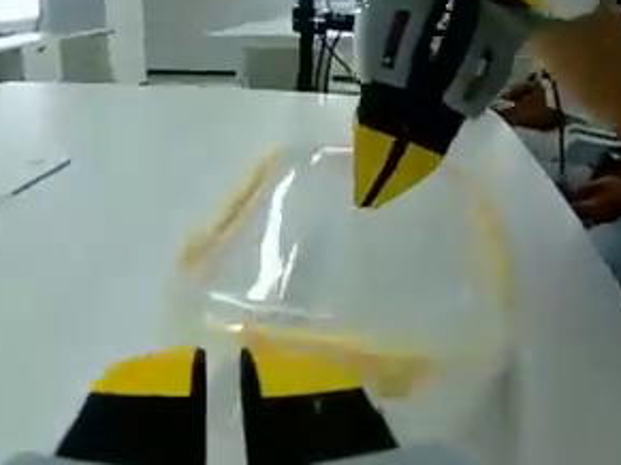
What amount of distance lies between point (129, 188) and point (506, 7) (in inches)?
14.36

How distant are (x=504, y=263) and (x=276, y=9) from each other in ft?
15.27

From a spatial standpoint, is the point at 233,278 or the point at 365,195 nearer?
the point at 365,195

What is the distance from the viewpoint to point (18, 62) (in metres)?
2.39

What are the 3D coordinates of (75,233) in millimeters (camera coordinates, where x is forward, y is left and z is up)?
(330, 187, -6)

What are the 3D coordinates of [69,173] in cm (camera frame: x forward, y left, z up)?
(43.1, 25.7, 5.6)

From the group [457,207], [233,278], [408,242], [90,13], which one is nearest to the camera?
[233,278]

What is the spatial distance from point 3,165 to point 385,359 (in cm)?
46.9

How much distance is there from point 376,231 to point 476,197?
0.13 meters

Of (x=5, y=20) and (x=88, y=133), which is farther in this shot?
(x=5, y=20)

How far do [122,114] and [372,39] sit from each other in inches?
23.00

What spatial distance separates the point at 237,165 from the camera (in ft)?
1.57

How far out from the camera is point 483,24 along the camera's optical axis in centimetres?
17.1

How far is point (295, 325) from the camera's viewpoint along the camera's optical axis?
0.855ft

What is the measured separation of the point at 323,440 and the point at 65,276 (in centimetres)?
26.6

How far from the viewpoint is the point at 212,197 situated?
40.6cm

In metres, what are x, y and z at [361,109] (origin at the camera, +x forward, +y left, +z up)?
(0.197, -0.024, 0.054)

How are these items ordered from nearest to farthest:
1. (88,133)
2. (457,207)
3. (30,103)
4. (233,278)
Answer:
1. (233,278)
2. (457,207)
3. (88,133)
4. (30,103)

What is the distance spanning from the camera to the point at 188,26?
449.7 cm

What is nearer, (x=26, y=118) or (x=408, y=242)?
(x=408, y=242)

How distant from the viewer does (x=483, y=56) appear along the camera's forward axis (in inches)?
7.15

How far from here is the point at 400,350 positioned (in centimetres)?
24.4

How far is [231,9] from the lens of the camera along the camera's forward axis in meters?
4.36
